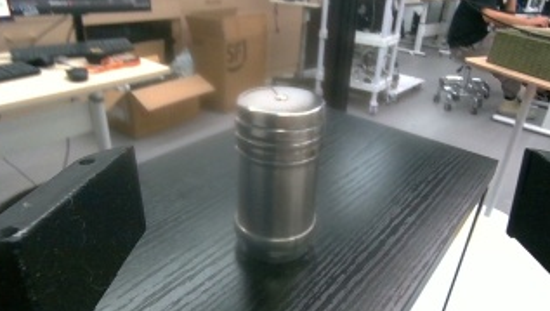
What's the distance to the canister at (278, 172) from the camera position (centimeters)? -> 16 cm.
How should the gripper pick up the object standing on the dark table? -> Grip it around its sides.
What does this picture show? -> A shiny metal cylinder stands on a dark wood-grain tabletop between black gripper jaws, with a cluttered workspace behind it.
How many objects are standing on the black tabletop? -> Just one.
